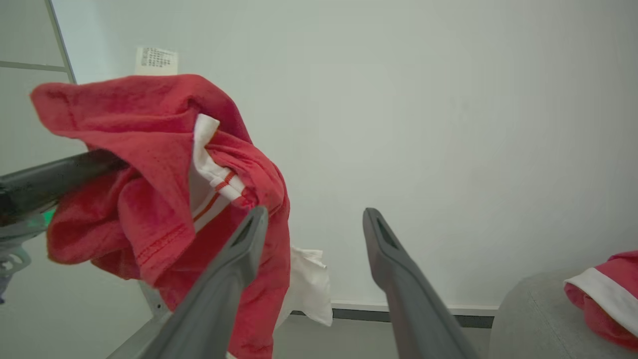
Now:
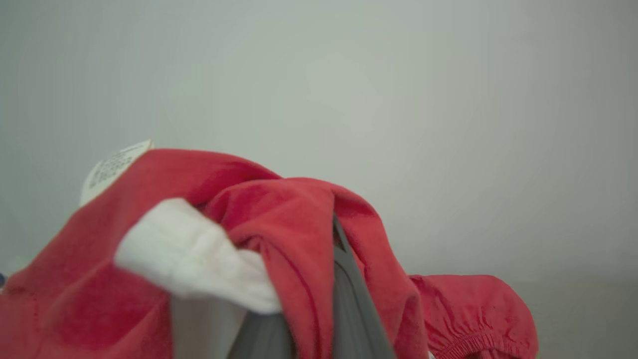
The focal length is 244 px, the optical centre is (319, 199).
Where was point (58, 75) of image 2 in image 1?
hidden
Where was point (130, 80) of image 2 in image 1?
[245, 92]
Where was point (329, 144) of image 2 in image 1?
[452, 114]
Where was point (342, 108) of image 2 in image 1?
[465, 69]
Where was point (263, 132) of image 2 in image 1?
[374, 116]
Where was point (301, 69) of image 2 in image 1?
[411, 36]
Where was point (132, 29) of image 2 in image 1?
[241, 44]
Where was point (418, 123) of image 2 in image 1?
[571, 65]
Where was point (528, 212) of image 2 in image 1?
out of view
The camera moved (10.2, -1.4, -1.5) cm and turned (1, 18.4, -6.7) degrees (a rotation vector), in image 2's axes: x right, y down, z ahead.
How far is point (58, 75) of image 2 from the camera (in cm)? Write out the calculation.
Match in image 1: hidden, so can't triangulate
Depth ~ 58.0 cm
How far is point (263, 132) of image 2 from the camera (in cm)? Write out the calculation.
Match in image 1: (374, 116)
Lens distortion: small
With the camera's turn undone = (374, 116) rotated by (-1, -18.4, 6.7) degrees = (304, 125)
Disparity in x = 304 - 263 = 41 px
Pixels from centre = 304 - 319 = -15 px
Depth = (focal length * move right - pixels from centre * move ahead) / disparity = (244 * 10.2 - (-15) * (-1.5)) / 41 = (2488.8 - 22.5) / 41 = 2466.3 / 41 = 60.2 cm
